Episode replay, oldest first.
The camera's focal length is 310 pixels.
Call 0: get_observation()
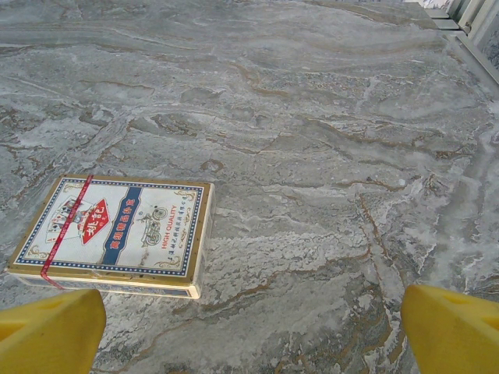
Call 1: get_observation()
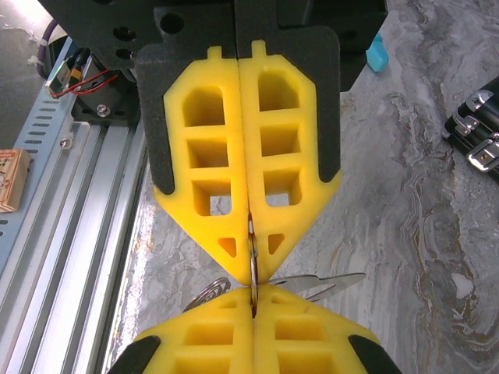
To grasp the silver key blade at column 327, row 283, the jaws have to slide right.
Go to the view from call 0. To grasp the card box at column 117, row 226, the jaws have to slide left.
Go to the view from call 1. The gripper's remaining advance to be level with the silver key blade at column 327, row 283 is 5.1 inches.
